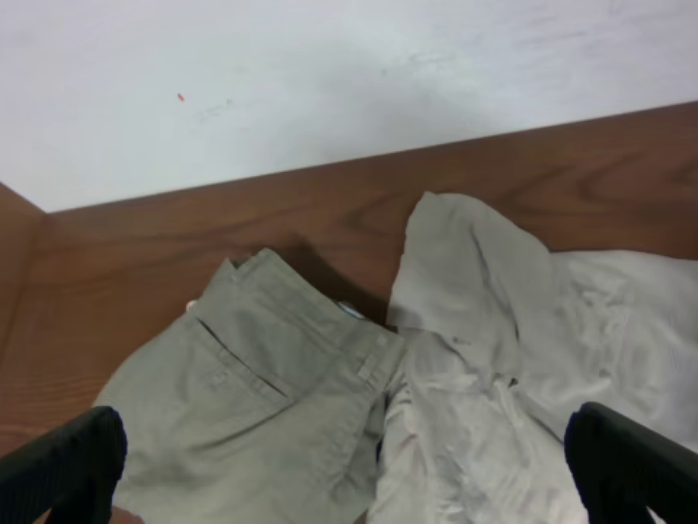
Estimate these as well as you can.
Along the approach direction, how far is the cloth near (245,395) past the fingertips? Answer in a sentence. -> Ignoring sideways offset, the cloth near (245,395) is ahead of the fingertips along the gripper's pointing direction by 26.2 centimetres.
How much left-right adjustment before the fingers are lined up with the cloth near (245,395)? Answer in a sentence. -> Lining my fingers up with the cloth near (245,395) takes a sideways move of 9.2 centimetres left.
